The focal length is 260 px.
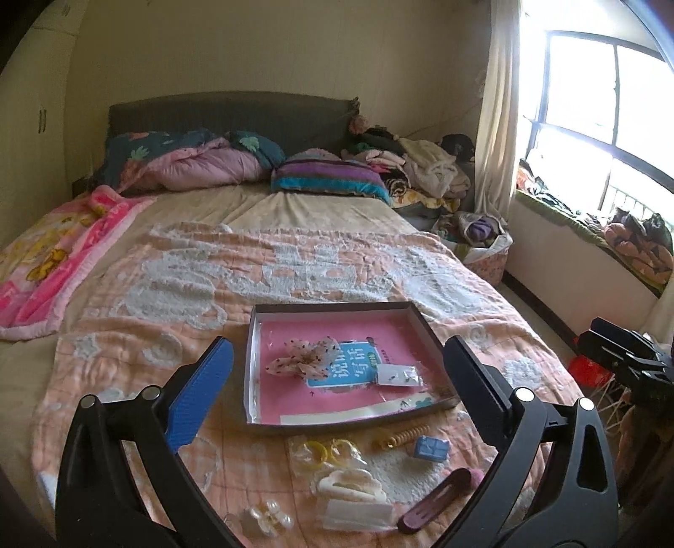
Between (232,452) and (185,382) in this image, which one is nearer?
(185,382)

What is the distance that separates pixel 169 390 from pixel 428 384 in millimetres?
383

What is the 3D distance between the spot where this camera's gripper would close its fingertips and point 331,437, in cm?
21.6

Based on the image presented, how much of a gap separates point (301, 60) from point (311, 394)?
92.55 inches

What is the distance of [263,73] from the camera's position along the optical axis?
1.64 meters

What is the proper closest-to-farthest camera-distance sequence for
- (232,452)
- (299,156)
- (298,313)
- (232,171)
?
1. (232,452)
2. (298,313)
3. (232,171)
4. (299,156)

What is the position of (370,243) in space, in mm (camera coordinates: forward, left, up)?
(808, -106, 78)

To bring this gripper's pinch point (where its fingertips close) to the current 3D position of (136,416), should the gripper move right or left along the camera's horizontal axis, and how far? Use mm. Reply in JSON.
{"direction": "left", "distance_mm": 58}

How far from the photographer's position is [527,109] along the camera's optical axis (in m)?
1.61

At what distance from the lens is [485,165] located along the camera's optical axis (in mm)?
1608

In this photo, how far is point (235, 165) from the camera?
1.18 meters

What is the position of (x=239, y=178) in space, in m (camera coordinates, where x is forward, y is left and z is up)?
(1.228, 0.501, 0.470)

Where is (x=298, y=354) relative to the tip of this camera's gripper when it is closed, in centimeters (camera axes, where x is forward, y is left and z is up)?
(22.7, 5.5, -9.0)

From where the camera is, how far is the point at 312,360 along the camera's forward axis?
1.157ft

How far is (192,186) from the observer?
1107mm

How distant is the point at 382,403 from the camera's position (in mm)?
327

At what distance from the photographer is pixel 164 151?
0.96 metres

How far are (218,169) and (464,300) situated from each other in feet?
3.98

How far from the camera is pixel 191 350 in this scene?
34.0 centimetres

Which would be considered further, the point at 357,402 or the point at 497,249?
the point at 497,249

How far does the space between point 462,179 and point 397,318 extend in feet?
5.54

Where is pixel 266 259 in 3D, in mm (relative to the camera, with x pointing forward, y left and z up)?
(625, 174, 22)

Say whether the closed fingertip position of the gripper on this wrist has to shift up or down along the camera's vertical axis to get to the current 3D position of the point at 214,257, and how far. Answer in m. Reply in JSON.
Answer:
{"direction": "up", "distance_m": 0.062}

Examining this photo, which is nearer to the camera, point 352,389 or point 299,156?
point 352,389

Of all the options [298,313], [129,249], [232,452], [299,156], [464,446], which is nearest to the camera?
[232,452]

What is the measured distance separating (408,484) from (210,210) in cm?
102.0

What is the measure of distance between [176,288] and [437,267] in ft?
2.27
